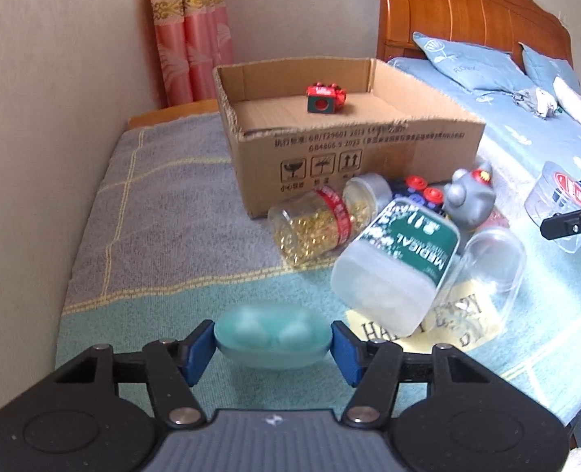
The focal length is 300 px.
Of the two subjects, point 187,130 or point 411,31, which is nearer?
point 187,130

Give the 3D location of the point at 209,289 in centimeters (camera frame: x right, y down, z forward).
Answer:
(-5.7, 3.8, 20.7)

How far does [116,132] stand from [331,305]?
0.393 meters

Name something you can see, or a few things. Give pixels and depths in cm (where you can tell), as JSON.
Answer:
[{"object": "teal egg-shaped case", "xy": [272, 339], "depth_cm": 12.4}, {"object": "green-labelled medical bottle", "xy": [395, 266], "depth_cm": 16.9}, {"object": "red toy block", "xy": [323, 98], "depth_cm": 35.7}, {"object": "empty clear jar", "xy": [493, 261]}, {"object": "open cardboard box", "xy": [358, 144], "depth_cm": 22.8}]

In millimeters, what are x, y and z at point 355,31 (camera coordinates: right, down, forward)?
(330, -1005, 1217)

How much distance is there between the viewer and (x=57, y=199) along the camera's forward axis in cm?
21.2

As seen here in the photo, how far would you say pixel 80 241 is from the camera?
0.808 ft

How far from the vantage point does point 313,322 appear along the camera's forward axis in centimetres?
13.0

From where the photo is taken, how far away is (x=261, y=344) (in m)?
0.123

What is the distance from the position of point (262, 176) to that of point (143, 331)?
0.462ft

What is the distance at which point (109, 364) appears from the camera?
73mm

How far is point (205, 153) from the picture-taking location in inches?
12.60

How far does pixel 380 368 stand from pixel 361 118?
0.352 m

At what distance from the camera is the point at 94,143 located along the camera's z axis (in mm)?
301

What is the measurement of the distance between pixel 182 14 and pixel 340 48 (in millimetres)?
990

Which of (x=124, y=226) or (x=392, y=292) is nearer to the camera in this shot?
(x=392, y=292)

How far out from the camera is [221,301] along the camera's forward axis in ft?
0.660

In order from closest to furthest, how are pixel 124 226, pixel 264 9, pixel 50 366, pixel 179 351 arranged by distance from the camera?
pixel 179 351
pixel 50 366
pixel 124 226
pixel 264 9
